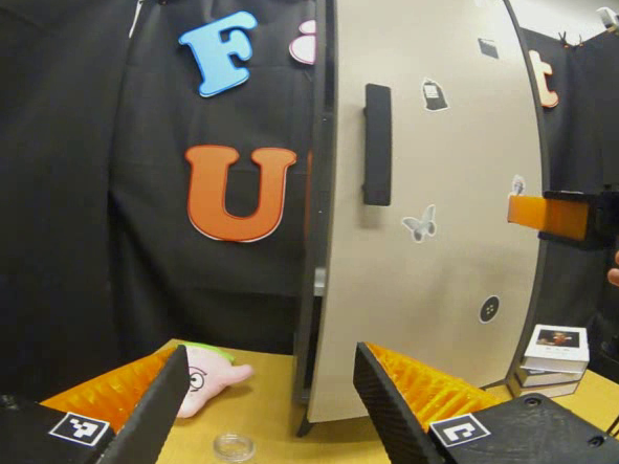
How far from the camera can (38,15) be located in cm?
46.3

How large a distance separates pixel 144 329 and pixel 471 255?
950 millimetres

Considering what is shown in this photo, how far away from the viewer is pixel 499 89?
1.277ft

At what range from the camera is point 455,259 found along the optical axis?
38.4 centimetres

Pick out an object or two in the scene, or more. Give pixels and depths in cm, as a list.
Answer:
- pink plush toy (206,376): 55.2 cm
- cabinet (420,242): 36.8 cm

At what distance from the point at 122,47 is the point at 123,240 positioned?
0.68 meters

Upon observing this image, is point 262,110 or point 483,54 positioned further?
point 262,110

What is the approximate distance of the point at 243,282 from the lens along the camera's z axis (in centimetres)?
88.3

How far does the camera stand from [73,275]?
0.74 m

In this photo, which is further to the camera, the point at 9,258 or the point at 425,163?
the point at 9,258

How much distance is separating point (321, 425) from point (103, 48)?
47.07 inches

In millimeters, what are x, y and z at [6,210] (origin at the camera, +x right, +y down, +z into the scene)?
(-709, -36, 550)

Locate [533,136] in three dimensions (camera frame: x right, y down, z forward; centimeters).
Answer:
(35.0, -15.4, 41.3)

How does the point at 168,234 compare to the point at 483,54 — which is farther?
the point at 168,234

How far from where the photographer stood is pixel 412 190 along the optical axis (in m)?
0.36

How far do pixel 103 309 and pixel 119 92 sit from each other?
29.36 inches

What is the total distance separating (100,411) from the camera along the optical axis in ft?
0.25

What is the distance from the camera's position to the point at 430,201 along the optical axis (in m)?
0.37
